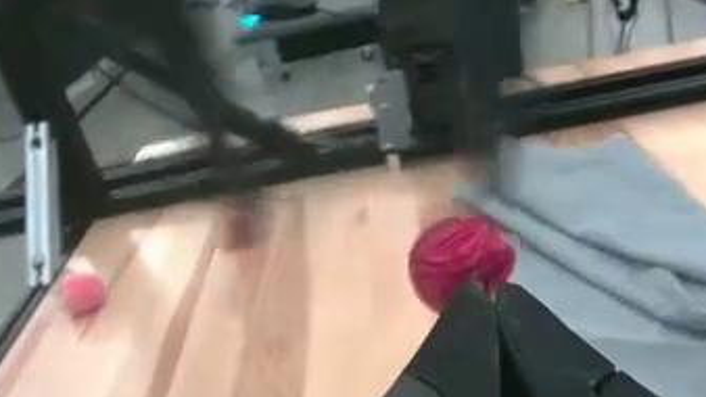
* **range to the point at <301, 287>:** 52.2 centimetres
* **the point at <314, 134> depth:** 73.0 centimetres
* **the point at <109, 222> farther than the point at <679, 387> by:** 35.1 centimetres
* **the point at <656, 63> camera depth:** 72.2 centimetres
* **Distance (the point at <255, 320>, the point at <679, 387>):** 28.7 centimetres
